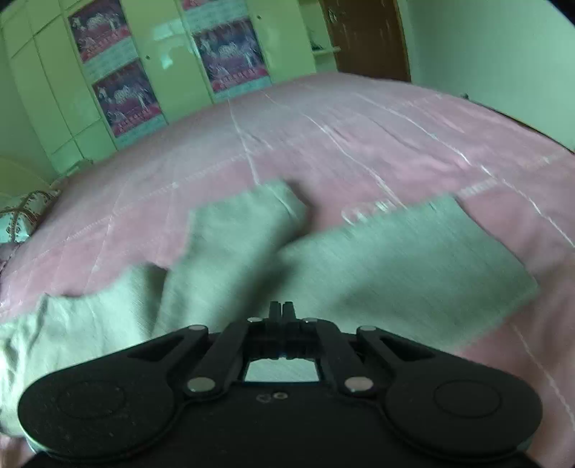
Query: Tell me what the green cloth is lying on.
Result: The green cloth is lying on the pink patterned bed sheet.
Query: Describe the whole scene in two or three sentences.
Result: A black gripper reaches in from the bottom of the view over a bed covered with a pink patterned sheet. A loosely spread green cloth item, which looks like a garment, lies on the bed. Behind it are pale green panels with dark purple patterned sections, a patterned pillow at the left and a brown door-like panel.
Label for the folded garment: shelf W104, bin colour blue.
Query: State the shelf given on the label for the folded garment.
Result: The shelf is W104.
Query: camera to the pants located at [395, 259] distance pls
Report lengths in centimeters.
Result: 20.7 centimeters
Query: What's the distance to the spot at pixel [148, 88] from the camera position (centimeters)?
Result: 142.5 centimeters
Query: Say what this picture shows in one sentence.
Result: A rumpled green piece of fabric that looks like clothing lies on a pink patterned bed sheet, with a black gripper in the foreground.
